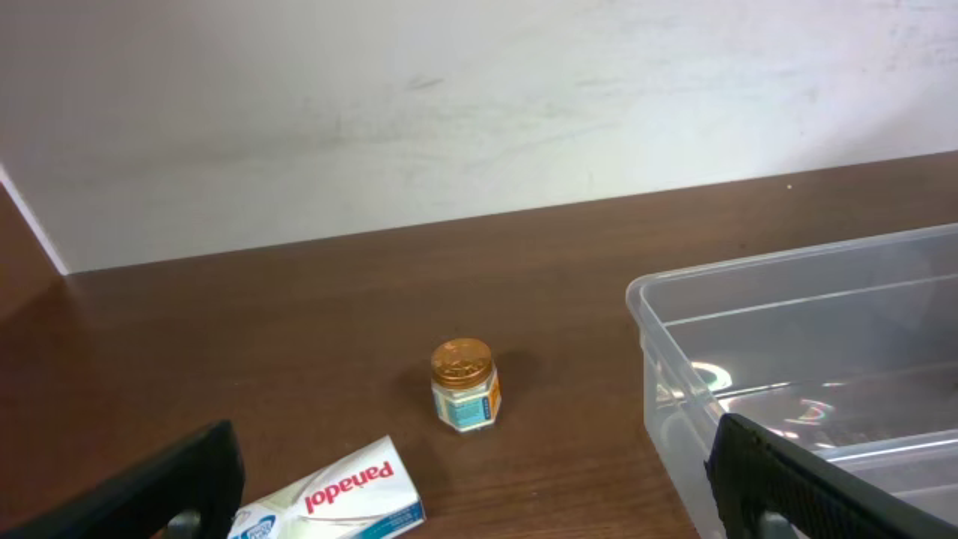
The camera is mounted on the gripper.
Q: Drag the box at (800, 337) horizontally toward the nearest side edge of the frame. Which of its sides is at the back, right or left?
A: Left.
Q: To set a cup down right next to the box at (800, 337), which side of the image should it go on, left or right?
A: Right.
